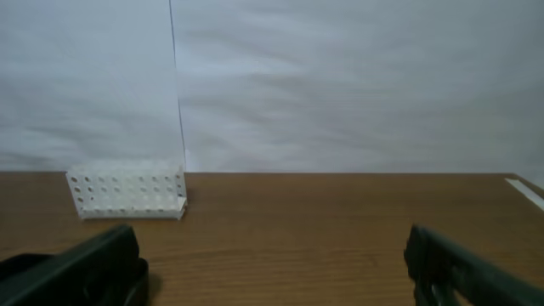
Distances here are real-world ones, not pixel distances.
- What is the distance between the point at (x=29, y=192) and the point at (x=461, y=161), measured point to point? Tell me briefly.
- 94.4 centimetres
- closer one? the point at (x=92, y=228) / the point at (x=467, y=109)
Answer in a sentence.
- Pretty sure it's the point at (x=92, y=228).
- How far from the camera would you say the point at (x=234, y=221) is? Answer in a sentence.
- I'd estimate 47.9 centimetres.
